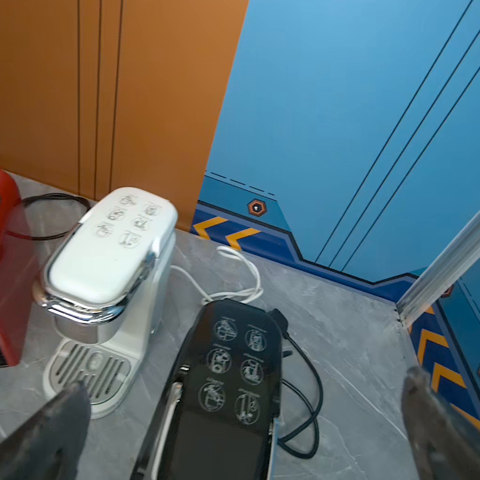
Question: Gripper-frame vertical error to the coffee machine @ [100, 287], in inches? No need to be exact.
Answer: down by 4

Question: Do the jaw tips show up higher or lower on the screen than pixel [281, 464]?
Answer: higher

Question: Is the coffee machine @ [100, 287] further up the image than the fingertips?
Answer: yes

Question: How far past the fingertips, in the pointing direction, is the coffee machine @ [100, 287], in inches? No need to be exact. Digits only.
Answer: 8

